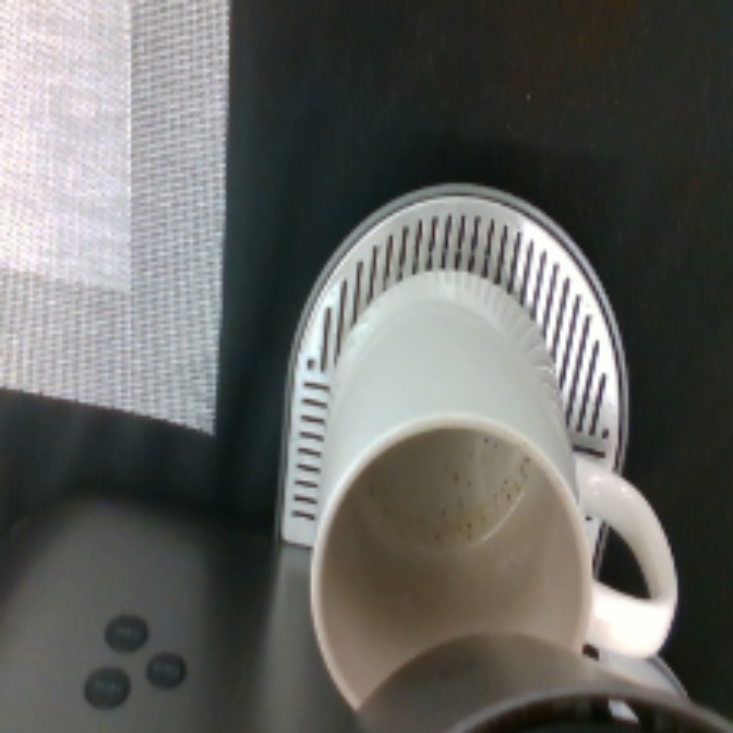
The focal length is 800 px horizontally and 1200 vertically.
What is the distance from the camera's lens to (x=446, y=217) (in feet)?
1.073

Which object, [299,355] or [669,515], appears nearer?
[299,355]

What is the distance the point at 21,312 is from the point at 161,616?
0.400 ft

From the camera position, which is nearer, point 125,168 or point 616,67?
point 616,67

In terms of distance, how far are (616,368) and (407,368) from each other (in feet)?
0.353

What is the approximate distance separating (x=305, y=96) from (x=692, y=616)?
25.0 cm

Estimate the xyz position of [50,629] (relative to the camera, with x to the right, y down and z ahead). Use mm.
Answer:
(-128, 68, 318)

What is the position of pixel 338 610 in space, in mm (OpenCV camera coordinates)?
(-15, 59, 295)

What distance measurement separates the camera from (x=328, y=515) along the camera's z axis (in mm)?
267

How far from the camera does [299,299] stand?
0.363 meters

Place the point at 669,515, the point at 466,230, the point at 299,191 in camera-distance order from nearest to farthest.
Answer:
the point at 466,230 < the point at 299,191 < the point at 669,515

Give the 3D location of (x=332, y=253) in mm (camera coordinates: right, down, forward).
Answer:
(-20, -34, 356)

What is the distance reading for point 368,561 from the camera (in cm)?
33.6

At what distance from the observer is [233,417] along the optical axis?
0.380m

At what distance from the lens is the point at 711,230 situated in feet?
1.137

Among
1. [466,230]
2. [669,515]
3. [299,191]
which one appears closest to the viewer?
[466,230]

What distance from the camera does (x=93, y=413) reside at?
0.385 metres

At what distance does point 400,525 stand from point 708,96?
0.175 metres

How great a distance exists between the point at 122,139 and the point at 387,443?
168 mm

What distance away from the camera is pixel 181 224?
35.8 centimetres

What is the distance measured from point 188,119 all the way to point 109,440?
0.373 feet

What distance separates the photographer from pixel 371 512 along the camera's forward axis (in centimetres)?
34.9
